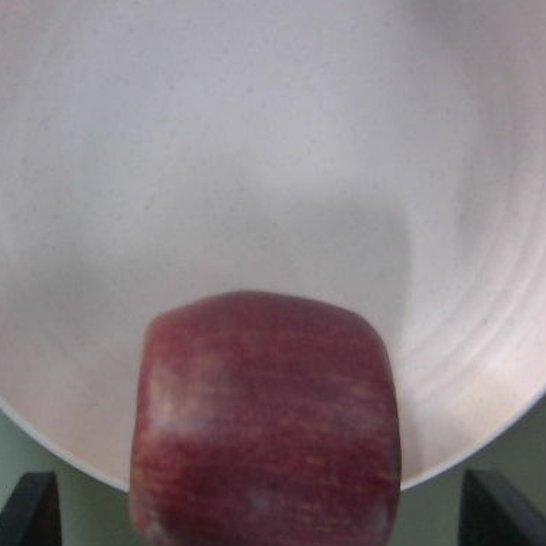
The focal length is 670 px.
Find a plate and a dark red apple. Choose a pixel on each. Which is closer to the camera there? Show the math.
Plate: at (422, 157), depth ~ 19.4 cm
Dark red apple: at (263, 482), depth ~ 14.7 cm
Compare the depths: 14.7 < 19.4
Closer: dark red apple
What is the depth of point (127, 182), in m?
0.194
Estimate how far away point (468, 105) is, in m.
0.188
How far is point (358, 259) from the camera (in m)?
0.205
